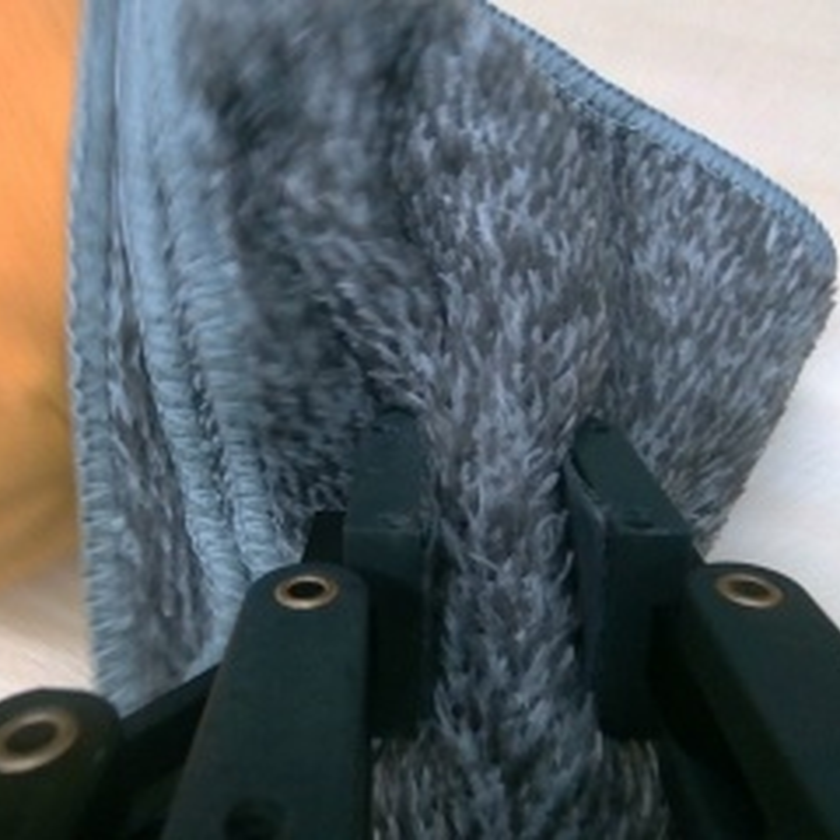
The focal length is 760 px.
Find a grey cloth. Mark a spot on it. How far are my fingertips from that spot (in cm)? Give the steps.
Where the fingertips would meet: pixel (478, 463), depth ≈ 11.2 cm
Grey cloth: pixel (449, 330), depth ≈ 9.1 cm
Forward = object depth − fingertip depth = 9.1 − 11.2 = -2.1 cm
Right of the fingertips ≈ -0.5 cm
Down from the fingertips ≈ -1.7 cm
Distance = √(forward² + right² + down²) = √((-2.1)² + (-0.5)² + (-1.7)²) = 2.7 cm
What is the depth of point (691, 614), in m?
0.067
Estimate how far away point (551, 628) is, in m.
0.080
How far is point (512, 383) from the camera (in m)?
0.087
